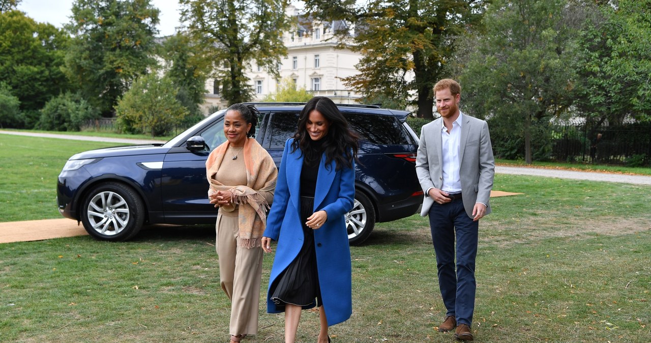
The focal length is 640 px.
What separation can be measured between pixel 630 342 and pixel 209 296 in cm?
357

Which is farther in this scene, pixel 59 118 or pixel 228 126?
pixel 59 118

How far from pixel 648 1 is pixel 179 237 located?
15860 millimetres

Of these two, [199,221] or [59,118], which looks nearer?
[199,221]

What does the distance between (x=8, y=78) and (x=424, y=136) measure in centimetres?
7495

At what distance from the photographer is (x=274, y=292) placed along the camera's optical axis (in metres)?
4.09

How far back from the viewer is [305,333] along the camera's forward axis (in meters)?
4.99

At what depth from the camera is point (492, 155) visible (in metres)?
4.98

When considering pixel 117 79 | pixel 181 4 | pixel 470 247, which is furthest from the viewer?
pixel 117 79

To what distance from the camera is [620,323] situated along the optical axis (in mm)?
5188

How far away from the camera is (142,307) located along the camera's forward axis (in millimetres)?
5594

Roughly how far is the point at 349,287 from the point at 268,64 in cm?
4260

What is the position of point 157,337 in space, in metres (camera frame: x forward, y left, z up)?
(4.73, 1.23, -1.22)

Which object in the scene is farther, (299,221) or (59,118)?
(59,118)

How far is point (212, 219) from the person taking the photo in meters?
8.27

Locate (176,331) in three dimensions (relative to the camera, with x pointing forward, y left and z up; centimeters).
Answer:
(491, 113, -122)

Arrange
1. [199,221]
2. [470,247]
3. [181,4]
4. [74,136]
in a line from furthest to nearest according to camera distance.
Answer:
[74,136]
[181,4]
[199,221]
[470,247]

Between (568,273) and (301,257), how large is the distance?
4.16 meters

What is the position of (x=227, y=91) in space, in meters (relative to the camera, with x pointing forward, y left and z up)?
(44.97, 6.84, 5.56)

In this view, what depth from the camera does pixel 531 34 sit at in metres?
25.7

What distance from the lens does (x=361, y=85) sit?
35406 millimetres

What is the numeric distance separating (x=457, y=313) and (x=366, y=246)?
3.93 metres

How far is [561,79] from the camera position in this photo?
25.1 m
